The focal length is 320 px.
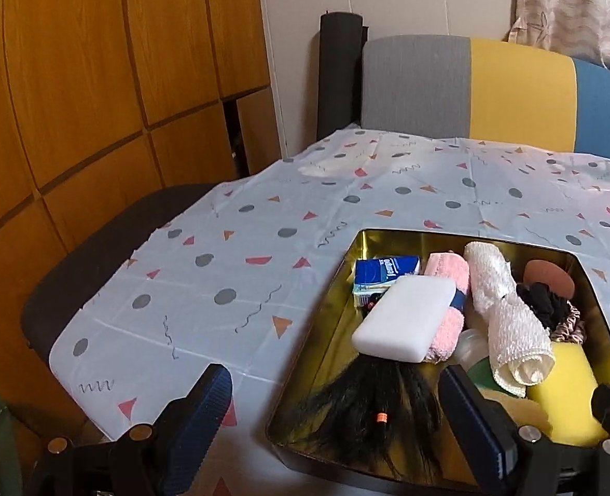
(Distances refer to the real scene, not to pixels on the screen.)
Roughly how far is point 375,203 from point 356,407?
393mm

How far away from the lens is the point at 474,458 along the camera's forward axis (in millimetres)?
65

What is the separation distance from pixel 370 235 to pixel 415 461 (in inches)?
10.27

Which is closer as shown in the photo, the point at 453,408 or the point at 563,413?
the point at 453,408

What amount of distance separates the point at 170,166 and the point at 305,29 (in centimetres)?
85.5

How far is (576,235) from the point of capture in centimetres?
39.4

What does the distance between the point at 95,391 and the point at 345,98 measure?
1.17m

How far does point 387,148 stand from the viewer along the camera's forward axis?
0.76 metres

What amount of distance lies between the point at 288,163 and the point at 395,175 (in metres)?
0.30

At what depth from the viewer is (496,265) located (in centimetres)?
26.9

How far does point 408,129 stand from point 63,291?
1067mm

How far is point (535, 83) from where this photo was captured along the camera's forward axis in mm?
726

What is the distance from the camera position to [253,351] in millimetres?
311

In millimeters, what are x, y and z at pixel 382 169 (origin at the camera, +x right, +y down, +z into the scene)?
(158, -165, 640)

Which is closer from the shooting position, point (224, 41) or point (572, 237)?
point (572, 237)

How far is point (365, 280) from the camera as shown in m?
0.33

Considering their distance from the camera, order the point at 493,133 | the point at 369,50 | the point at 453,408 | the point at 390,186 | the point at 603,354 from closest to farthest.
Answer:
the point at 453,408 < the point at 603,354 < the point at 390,186 < the point at 493,133 < the point at 369,50

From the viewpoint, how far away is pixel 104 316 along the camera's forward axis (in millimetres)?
393

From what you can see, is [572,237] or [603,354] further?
[572,237]

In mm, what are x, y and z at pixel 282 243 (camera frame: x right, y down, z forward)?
(-33, -7, 472)

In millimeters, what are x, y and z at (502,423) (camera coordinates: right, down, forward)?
(54, 47, 65)

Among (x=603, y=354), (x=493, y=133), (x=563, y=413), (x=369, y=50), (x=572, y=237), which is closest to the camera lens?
(x=563, y=413)

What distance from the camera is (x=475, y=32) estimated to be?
0.90m
